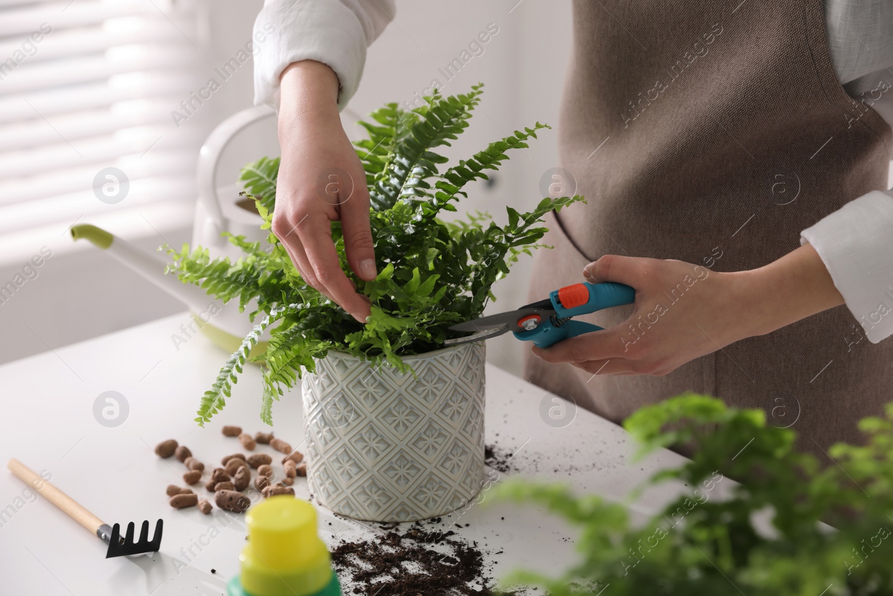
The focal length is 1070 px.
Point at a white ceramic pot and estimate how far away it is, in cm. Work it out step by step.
Location: (395, 433)
Endpoints: (308, 460), (483, 408)
Apparent size = √((483 − 308)² + (460 − 408)²) = 183 px
Actual size ≈ 13.7 cm
Distance from the camera = focal length × actual size / apparent size = 1070 × 13.7 / 183 = 80.1 cm
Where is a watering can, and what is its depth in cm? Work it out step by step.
Location: (203, 236)
Endpoints: (198, 327), (230, 116)
Apparent size = √((230 − 198)² + (327 − 116)²) = 213 px
Actual size ≈ 20.8 cm
Distance from the camera = focal length × actual size / apparent size = 1070 × 20.8 / 213 = 104.5 cm
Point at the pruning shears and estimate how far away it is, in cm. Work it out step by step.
Location: (549, 315)
Endpoints: (444, 342), (635, 292)
Apparent size = √((635 − 444)² + (342 − 292)²) = 197 px
Actual size ≈ 14.9 cm
Distance from the camera = focal length × actual size / apparent size = 1070 × 14.9 / 197 = 80.9 cm
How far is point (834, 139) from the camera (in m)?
0.863
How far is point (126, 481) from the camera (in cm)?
88.6
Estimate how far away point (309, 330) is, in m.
0.786
